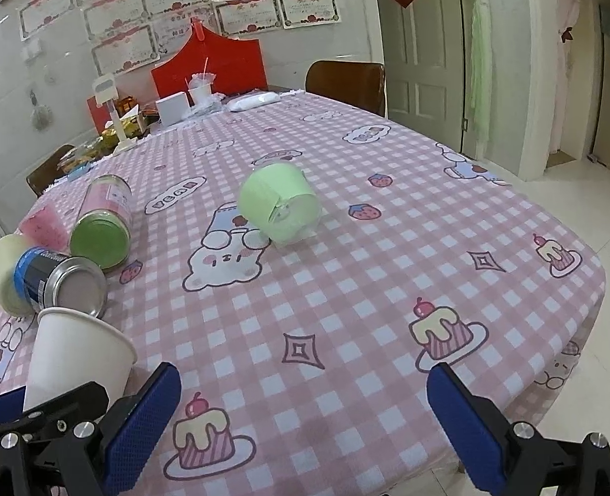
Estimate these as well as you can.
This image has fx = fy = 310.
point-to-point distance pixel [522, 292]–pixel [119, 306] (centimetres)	32.2
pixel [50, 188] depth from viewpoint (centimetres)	66.1
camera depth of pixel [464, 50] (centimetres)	159.4
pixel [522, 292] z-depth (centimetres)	18.0
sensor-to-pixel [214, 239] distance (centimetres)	28.4
